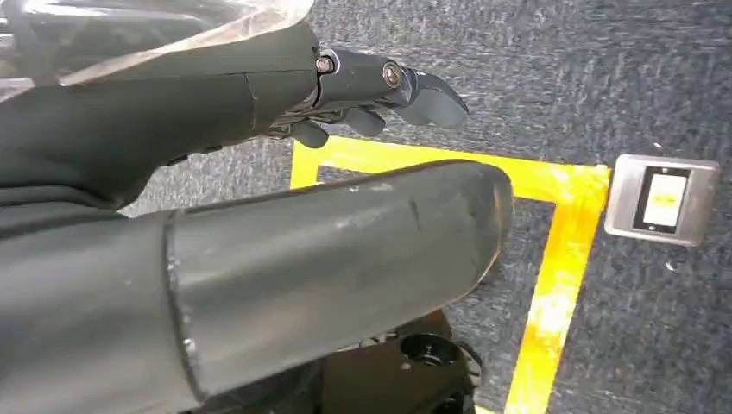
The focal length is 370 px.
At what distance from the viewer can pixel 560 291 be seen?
0.58 m

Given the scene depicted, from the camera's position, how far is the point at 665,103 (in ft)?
1.65

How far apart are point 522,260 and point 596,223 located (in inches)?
4.76

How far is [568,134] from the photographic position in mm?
552

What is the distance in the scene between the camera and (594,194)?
1.797 ft

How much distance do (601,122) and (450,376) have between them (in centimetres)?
46.1

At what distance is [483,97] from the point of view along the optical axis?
0.59 meters

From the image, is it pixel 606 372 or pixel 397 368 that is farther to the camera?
pixel 606 372

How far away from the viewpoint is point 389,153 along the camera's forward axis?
2.199 feet

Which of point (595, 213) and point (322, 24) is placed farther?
point (322, 24)

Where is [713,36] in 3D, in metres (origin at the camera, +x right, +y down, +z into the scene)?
(0.445, -0.225, 0.478)

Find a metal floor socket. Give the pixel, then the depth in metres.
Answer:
(659, 198), 0.515 metres

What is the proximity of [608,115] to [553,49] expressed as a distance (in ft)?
0.41

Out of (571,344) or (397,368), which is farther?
(571,344)

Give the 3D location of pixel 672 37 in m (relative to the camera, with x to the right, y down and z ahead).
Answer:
(0.405, -0.232, 0.494)

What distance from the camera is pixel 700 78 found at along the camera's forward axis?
0.49 m

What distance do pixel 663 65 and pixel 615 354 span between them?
425 mm

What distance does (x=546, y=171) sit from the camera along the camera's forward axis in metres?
0.57
